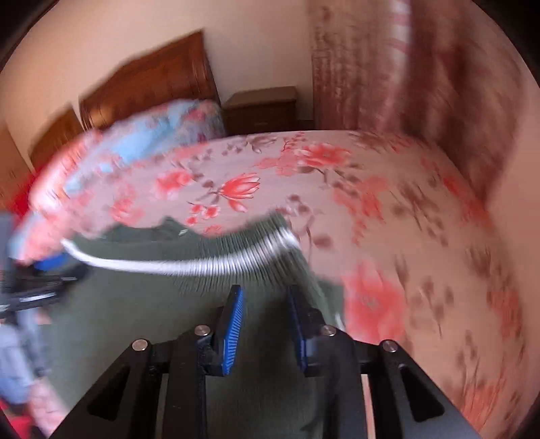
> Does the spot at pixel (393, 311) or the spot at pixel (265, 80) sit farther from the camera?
spot at pixel (265, 80)
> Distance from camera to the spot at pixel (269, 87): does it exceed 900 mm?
Yes
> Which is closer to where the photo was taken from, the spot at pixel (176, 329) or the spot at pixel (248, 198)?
spot at pixel (176, 329)
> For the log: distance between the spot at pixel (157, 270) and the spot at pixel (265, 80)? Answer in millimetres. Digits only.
1579
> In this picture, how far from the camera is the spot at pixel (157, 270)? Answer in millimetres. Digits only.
164
